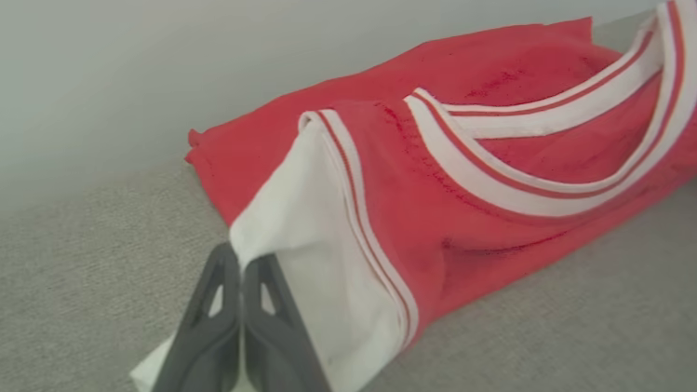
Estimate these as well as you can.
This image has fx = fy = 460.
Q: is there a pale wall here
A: Yep
